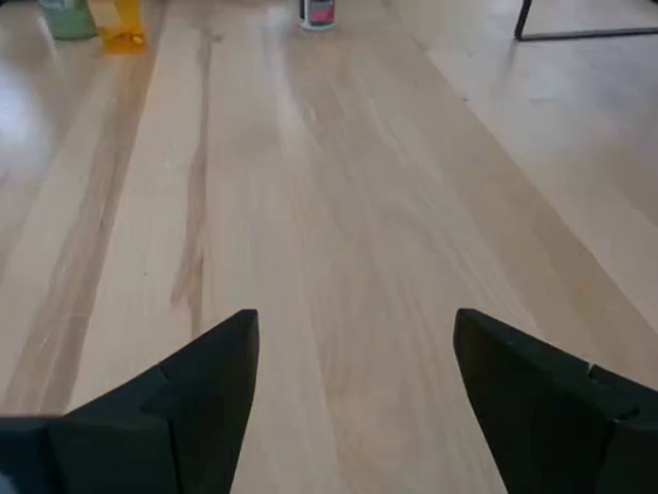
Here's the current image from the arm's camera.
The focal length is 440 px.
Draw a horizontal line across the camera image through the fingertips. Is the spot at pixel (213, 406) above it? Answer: No.
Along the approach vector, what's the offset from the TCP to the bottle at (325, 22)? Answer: 37.5 centimetres.
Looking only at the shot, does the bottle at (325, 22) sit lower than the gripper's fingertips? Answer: No.
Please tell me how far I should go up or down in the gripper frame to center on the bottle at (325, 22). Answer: Up by 11.0 centimetres.
